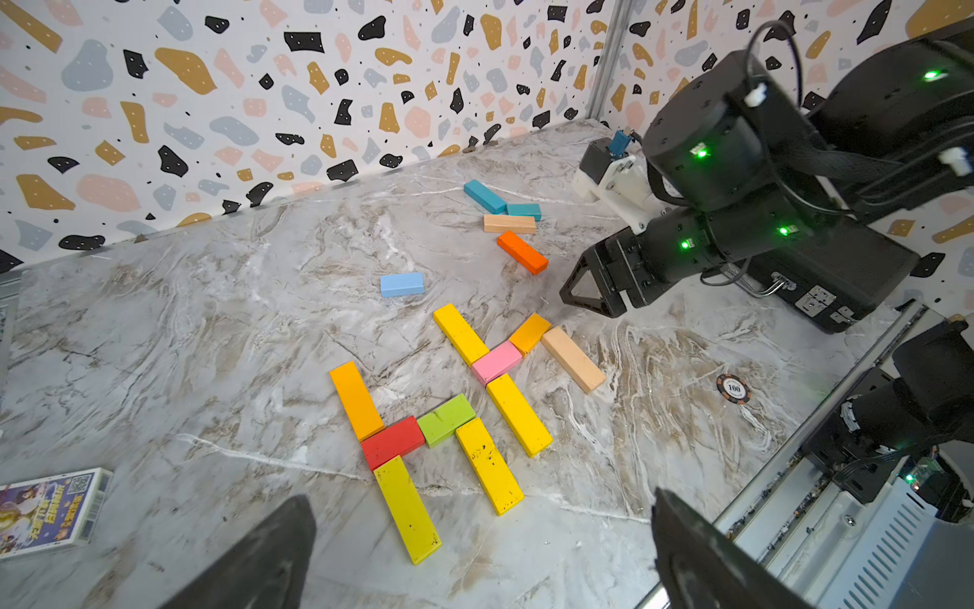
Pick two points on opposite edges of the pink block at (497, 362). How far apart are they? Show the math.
Real span ≈ 6.1 cm
Opposite edges: (476, 377), (516, 349)
Span in the image = √((516 - 476)² + (377 - 349)²) = 49 px
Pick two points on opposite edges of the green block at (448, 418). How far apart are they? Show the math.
Real span ≈ 5.8 cm
Opposite edges: (423, 434), (470, 406)
Span in the image = √((470 - 423)² + (434 - 406)²) = 55 px
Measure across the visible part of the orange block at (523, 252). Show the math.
Real span ≈ 8.8 cm
Opposite edges: (501, 235), (543, 269)
Span in the image = √((543 - 501)² + (269 - 235)²) = 54 px
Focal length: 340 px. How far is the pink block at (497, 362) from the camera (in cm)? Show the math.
Depth = focal length × real span / span in the image = 340 × 6.1 / 49 = 42.3 cm
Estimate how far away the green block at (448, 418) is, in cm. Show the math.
Depth = focal length × real span / span in the image = 340 × 5.8 / 55 = 35.9 cm
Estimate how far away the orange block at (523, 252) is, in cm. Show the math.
Depth = focal length × real span / span in the image = 340 × 8.8 / 54 = 55.4 cm
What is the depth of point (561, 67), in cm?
77.1
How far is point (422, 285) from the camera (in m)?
0.481
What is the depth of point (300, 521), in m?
0.088
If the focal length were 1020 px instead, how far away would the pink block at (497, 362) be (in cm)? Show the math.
Depth = focal length × real span / span in the image = 1020 × 6.1 / 49 = 127.0 cm
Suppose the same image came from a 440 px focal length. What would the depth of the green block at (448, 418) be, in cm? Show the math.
Depth = focal length × real span / span in the image = 440 × 5.8 / 55 = 46.4 cm
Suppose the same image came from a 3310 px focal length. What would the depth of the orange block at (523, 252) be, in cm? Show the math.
Depth = focal length × real span / span in the image = 3310 × 8.8 / 54 = 539.4 cm
